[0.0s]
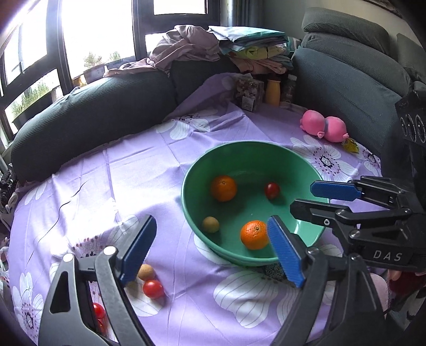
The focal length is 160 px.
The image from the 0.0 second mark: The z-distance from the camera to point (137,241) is 8.1 cm.
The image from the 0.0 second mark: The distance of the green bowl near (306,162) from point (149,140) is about 38.1 cm.
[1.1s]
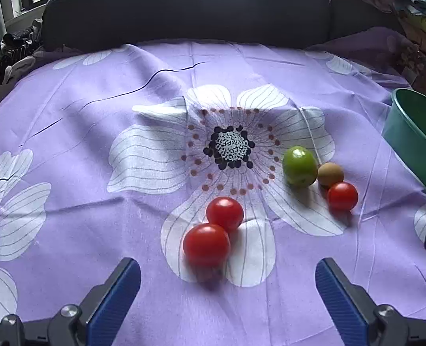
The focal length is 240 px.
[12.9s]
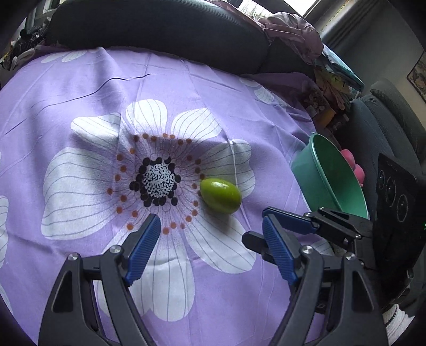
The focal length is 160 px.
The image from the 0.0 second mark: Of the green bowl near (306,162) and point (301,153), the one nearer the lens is the green bowl near (306,162).
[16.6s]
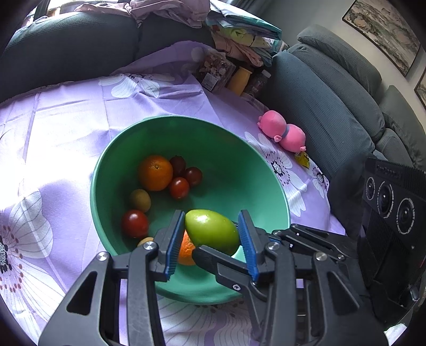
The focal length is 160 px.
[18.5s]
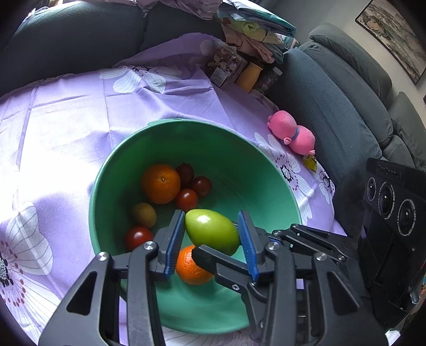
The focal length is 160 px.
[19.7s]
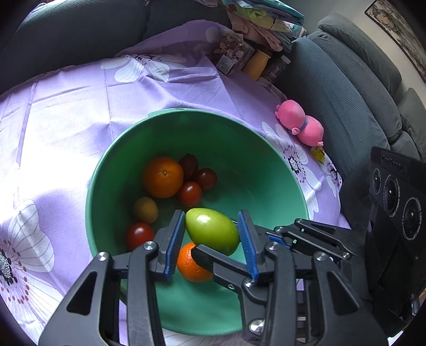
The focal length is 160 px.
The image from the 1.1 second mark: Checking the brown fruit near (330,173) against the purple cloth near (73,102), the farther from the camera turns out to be the purple cloth.
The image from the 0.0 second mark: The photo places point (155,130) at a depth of 46.0 cm.
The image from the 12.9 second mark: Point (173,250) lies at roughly 13.0 cm from the camera.
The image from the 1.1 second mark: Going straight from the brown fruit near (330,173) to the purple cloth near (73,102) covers 32.9 cm.
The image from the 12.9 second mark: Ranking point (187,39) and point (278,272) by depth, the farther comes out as point (187,39).
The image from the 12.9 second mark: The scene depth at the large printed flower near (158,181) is 14.3 cm.
